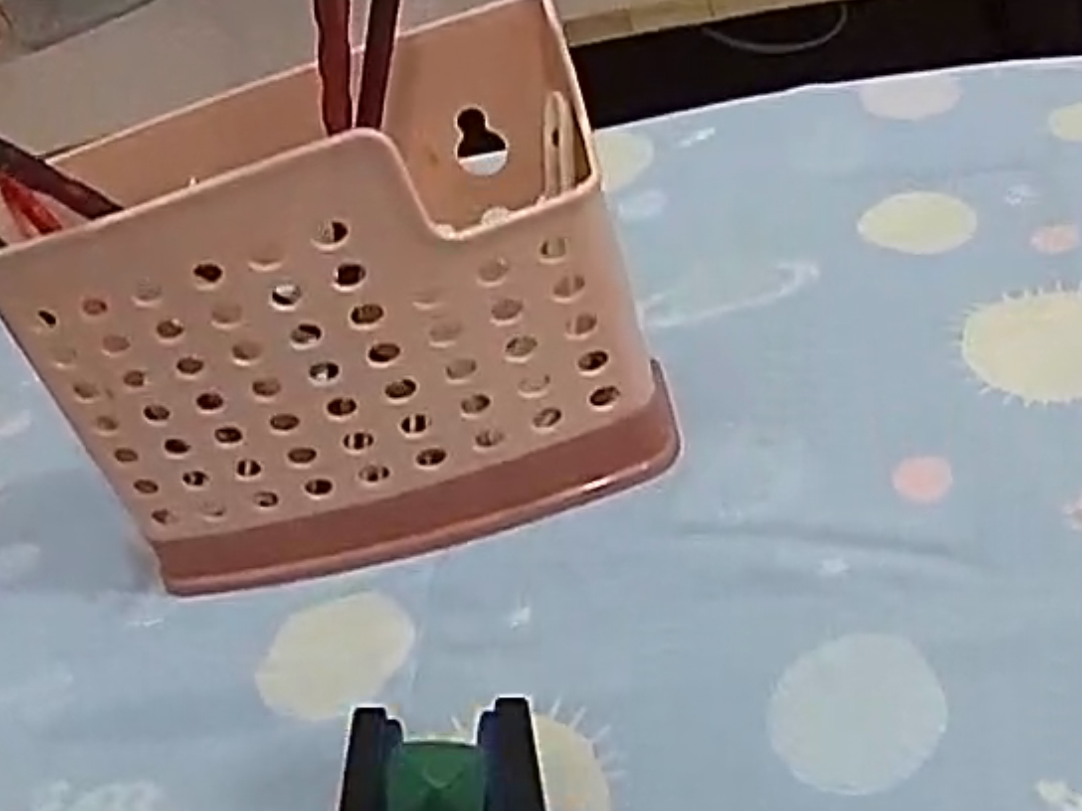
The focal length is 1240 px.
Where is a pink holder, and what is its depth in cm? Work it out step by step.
Location: (319, 352)
Edge pixels: (61, 407), (616, 228)
Apparent size = √((616 - 61)² + (407 - 228)²) = 583 px
Physical size ≈ 18.0 cm
Distance from the camera = focal length × physical size / apparent size = 1240 × 18.0 / 583 = 38.3 cm
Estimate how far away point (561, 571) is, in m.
0.37
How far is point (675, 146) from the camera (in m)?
0.55
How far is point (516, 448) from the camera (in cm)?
38.6
